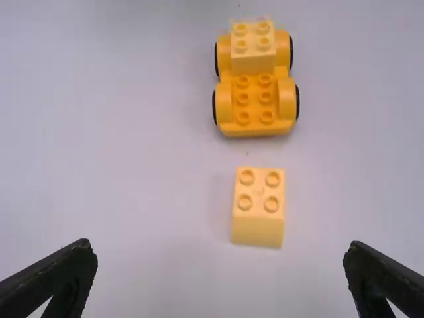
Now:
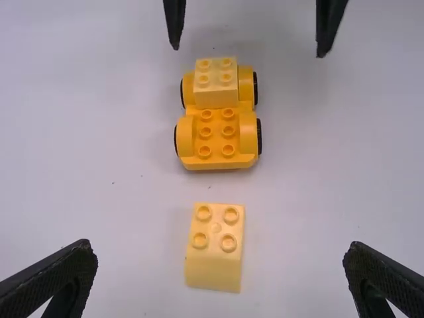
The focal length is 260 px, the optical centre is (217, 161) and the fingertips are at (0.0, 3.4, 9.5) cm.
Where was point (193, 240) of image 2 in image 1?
[238, 201]
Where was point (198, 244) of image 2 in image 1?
[243, 205]
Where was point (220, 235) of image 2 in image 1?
[264, 197]
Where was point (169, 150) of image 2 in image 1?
[204, 117]
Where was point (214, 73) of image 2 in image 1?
[252, 37]
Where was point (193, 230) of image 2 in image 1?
[237, 192]
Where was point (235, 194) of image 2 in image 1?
[273, 160]
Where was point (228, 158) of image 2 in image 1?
[267, 125]
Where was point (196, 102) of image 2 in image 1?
[233, 68]
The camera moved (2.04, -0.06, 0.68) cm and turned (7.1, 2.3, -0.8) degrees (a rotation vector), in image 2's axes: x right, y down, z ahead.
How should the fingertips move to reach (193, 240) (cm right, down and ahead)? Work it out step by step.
Same point in image 1: (238, 201)
Lens distortion: small
With the camera's turn undone = (238, 201) rotated by (-7.1, -2.3, 0.8) degrees = (227, 235)
Disparity in x = 227 - 193 = 34 px
Pixels from centre = 227 - 217 = 10 px
Depth = (focal length * move right - pixels from centre * move ahead) / disparity = (260 * 2.04 - 10 * 0.68) / 34 = (530.4 - 6.8) / 34 = 523.6 / 34 = 15.4 cm
Right of the camera = (x - centre x) * depth / focal length = (193 - 217) * 15.4 / 260 = -1.4 cm
Down from the camera = (y - centre y) * depth / focal length = (240 - 161) * 15.4 / 260 = 4.7 cm
Offset = (right, down, depth) - fingertips = (-1.4, 4.7, 15.4) - (0.0, 3.4, 9.5) = (-1.4, 1.3, 5.9) cm
If I closed now, would that point be between the fingertips? no
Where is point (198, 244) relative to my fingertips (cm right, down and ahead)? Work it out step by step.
Same point in image 1: (243, 205)
Lens distortion: small
With the camera's turn undone = (243, 205) rotated by (-7.1, -2.3, 0.8) degrees = (232, 239)
Disparity in x = 232 - 198 = 34 px
Pixels from centre = 232 - 217 = 15 px
Depth = (focal length * move right - pixels from centre * move ahead) / disparity = (260 * 2.04 - 15 * 0.68) / 34 = (530.4 - 10.2) / 34 = 520.2 / 34 = 15.3 cm
Right of the camera = (x - centre x) * depth / focal length = (198 - 217) * 15.3 / 260 = -1.1 cm
Down from the camera = (y - centre y) * depth / focal length = (244 - 161) * 15.3 / 260 = 4.9 cm
Offset = (right, down, depth) - fingertips = (-1.1, 4.9, 15.3) - (0.0, 3.4, 9.5) = (-1.1, 1.5, 5.8) cm
If I closed now, would that point be between the fingertips? no
